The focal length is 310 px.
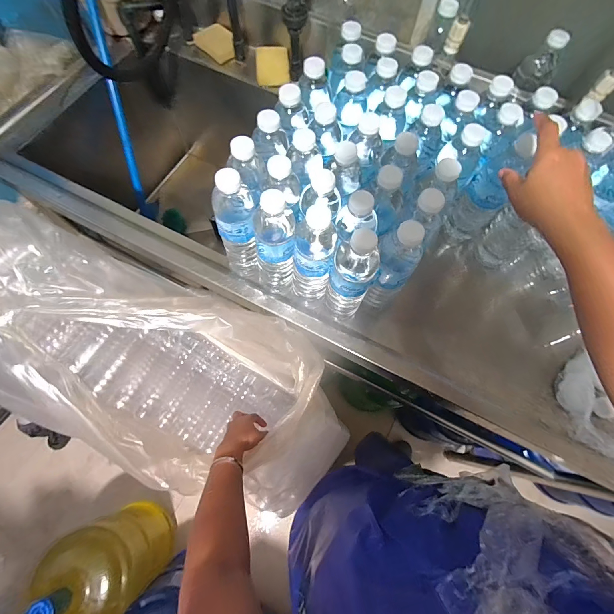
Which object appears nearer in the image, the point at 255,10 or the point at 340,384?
the point at 255,10

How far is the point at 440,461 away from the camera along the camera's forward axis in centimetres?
125.4

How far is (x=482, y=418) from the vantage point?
1.637ft

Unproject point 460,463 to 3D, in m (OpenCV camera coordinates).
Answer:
(0.568, 0.579, 1.153)

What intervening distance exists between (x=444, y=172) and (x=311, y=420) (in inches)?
18.40

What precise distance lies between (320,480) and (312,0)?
1103 mm

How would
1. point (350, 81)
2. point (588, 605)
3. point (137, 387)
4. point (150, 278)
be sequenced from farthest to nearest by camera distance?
1. point (137, 387)
2. point (150, 278)
3. point (350, 81)
4. point (588, 605)

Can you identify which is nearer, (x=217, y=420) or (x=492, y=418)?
(x=492, y=418)

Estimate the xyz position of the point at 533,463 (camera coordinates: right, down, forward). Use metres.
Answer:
(0.537, 0.372, 0.740)

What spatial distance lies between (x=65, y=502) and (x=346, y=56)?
5.632 feet

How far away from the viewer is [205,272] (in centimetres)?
56.4

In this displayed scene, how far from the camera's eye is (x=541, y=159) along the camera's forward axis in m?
0.350

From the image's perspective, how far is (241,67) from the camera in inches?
30.77

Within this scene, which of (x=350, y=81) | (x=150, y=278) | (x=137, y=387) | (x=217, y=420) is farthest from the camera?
(x=217, y=420)

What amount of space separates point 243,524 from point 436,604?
0.302 m

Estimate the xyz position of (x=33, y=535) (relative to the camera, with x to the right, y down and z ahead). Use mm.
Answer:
(-1028, 859, 1174)

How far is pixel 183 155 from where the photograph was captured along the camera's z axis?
1.084 m

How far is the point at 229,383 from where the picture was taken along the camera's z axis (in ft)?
2.671

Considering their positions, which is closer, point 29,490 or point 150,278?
point 150,278

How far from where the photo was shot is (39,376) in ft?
1.378

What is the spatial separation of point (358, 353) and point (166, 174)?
3.046 ft

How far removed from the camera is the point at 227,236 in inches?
18.28

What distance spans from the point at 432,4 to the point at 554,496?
154.2cm
